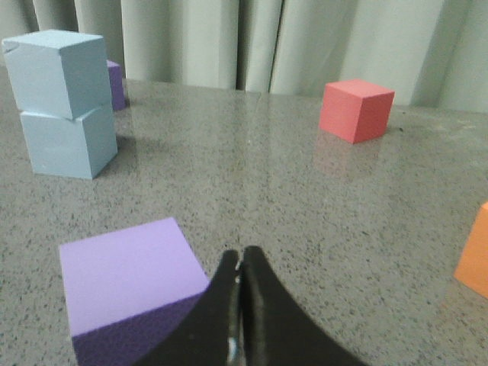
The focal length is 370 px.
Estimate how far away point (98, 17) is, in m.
0.646
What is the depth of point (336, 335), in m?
0.227
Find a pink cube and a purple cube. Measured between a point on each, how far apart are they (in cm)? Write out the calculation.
Pink cube: pixel (356, 107), depth ≈ 45.1 cm
Purple cube: pixel (134, 280), depth ≈ 17.6 cm
Offset across the image ≈ 22.8 cm
Depth offset = 45.1 - 17.6 = 27.5 cm
Straight-line distance = sqrt(offset across the image^2 + depth offset^2) = sqrt(22.8^2 + 27.5^2) = 35.7 cm
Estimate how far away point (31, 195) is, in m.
0.337
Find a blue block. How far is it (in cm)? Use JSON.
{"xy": [66, 148], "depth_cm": 35.1}
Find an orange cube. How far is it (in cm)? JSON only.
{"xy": [471, 271], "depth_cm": 26.4}
